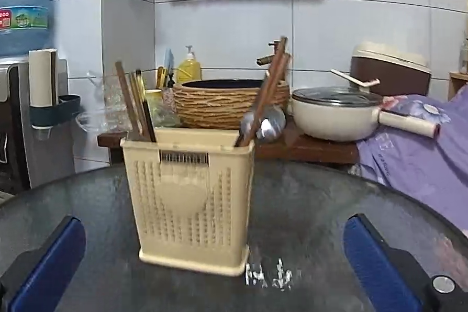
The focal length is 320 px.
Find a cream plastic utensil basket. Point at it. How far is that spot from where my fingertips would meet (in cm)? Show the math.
Where the fingertips would meet: pixel (215, 212), depth ≈ 12.9 cm
Cream plastic utensil basket: pixel (188, 178), depth ≈ 33.2 cm
Forward = object depth - fingertip depth = 33.2 - 12.9 = 20.3 cm
Right of the fingertips ≈ -2.6 cm
Down from the fingertips ≈ 2.1 cm
Straight-line distance = √(forward² + right² + down²) = √(20.3² + (-2.6)² + 2.1²) = 20.6 cm
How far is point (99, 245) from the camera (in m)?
0.406
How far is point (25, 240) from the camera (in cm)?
39.8
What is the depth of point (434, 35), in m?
1.068
